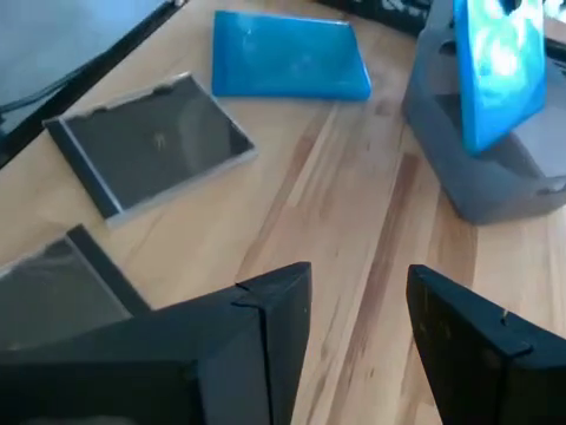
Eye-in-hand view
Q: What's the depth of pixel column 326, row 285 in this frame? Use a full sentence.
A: The camera sees pixel column 326, row 285 at a depth of 29.3 cm.
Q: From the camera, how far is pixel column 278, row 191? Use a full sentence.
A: The distance from the camera to pixel column 278, row 191 is 34.0 cm.
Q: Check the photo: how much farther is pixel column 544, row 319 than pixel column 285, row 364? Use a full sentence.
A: The distance from the camera to pixel column 544, row 319 exceeds that to pixel column 285, row 364 by 21.2 cm.
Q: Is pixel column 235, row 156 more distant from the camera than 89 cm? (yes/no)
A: No
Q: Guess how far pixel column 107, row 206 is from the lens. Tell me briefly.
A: Pixel column 107, row 206 is at a depth of 32.0 cm.
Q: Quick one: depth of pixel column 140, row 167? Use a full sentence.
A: As far as I can tell, pixel column 140, row 167 is 34.5 cm from the camera.
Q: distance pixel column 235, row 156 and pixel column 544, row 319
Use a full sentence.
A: The distance separating pixel column 235, row 156 and pixel column 544, row 319 is roughly 29.9 cm.
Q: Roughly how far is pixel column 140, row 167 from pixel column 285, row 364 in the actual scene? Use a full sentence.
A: The actual distance between pixel column 140, row 167 and pixel column 285, row 364 is close to 30.6 cm.
